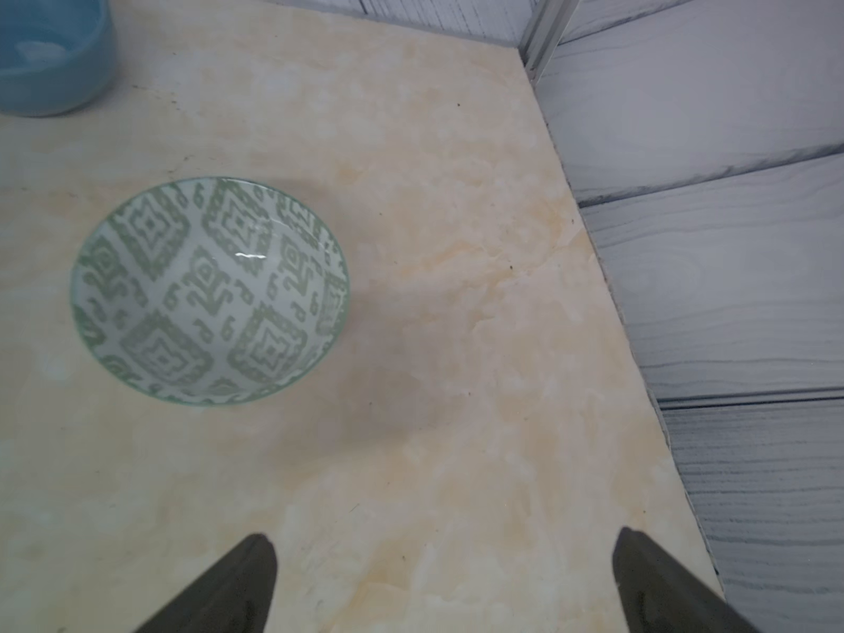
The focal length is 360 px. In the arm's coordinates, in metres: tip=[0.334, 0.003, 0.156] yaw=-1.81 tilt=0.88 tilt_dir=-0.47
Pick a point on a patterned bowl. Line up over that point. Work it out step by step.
Patterned bowl: pixel (212, 291)
Going straight down, the gripper lands at: (387, 506)
Error right in the image ≈ -0.117 m
Error up in the image ≈ 0.111 m
Image right, in the arm's axes = (cos(yaw), sin(yaw)) = (cos(-1.81), sin(-1.81)) = (-0.237, -0.972)
Image up, in the arm's axes = (-sin(yaw), cos(yaw)) = (0.972, -0.237)
Move = error right × image right + error up × image up = -0.117 × (-0.237, -0.972) + 0.111 × (0.972, -0.237) = (0.136, 0.087) m
New position = tip + move = (0.334, 0.003) + (0.136, 0.087) = (0.470, 0.090) m
Length of the move = √(0.136² + 0.087²) = 0.161 m
Already lined up (within 0.02 m)? 0.161 ≥ 0.02, so no
